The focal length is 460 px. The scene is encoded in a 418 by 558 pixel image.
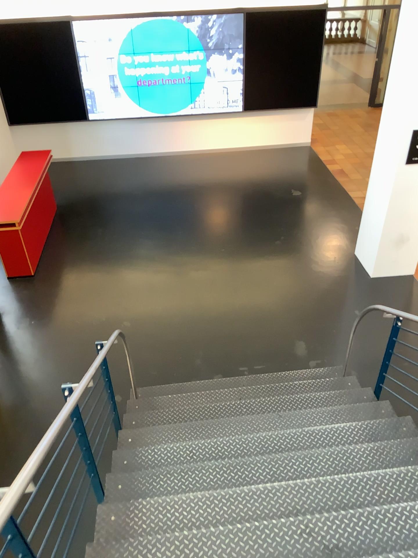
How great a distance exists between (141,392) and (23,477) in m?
3.16

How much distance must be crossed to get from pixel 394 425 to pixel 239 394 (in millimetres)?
1415

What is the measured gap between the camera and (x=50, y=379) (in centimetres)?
488

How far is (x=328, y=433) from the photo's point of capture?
3264 millimetres

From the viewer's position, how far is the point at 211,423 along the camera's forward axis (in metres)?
3.64

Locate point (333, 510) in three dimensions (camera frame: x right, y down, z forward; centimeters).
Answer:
(66, 124, 243)

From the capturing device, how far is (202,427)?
3.57m

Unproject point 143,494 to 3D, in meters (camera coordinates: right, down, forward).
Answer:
(-0.37, 1.28, 2.67)

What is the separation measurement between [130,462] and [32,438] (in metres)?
1.88

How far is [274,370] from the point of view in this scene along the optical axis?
16.2ft

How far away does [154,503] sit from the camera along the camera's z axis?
2.56m

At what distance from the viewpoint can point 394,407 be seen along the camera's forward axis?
3584 mm

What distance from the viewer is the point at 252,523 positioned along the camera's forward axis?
2.32m

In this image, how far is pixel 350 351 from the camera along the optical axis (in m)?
4.31

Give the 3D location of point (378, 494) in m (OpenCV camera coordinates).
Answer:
(0.93, 1.21, 2.52)
